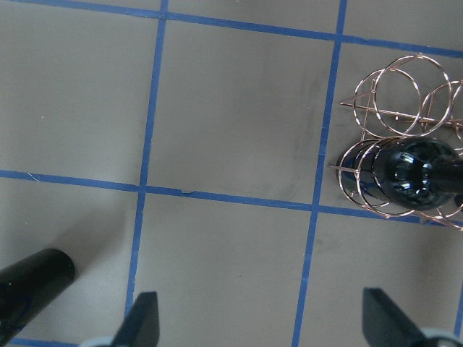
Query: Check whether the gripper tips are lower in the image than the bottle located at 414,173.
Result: Yes.
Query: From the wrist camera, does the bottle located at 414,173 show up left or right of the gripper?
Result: Right.
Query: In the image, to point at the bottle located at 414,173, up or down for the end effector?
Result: Up.
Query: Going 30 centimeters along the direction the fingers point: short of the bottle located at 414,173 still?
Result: No.
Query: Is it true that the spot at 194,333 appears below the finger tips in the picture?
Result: Yes.
